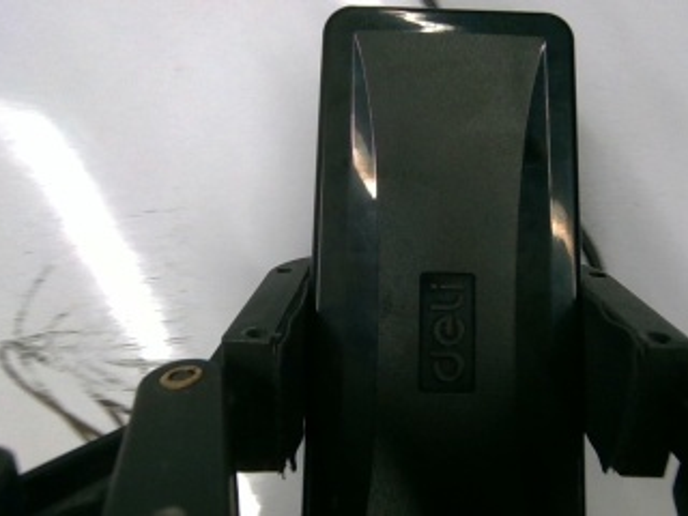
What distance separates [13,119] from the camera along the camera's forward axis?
0.121 meters

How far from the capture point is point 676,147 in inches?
4.69

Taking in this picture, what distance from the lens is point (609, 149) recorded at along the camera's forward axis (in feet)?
0.392

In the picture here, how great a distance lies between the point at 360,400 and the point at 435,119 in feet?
0.153

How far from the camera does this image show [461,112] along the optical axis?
0.076 meters

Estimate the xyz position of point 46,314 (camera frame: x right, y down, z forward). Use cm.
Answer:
(-6.9, 1.3, 11.4)

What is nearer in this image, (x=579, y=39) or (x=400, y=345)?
(x=400, y=345)

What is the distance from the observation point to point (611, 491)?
9.9 centimetres

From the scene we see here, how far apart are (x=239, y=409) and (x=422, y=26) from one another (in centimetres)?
6.7

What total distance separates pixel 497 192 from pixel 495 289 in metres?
0.016

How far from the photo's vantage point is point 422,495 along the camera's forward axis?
7.0cm

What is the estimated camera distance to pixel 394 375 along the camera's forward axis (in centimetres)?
7.1

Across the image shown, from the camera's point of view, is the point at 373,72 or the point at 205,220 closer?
the point at 373,72

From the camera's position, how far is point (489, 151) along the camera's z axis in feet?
0.245

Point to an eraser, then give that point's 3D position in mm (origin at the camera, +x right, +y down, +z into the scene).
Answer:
[446, 248], at (16, -2, 73)

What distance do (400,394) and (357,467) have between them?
13 mm

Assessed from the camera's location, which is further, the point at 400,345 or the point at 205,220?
the point at 205,220

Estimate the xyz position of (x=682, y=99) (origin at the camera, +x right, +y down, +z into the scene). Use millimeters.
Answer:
(94, -44, 121)
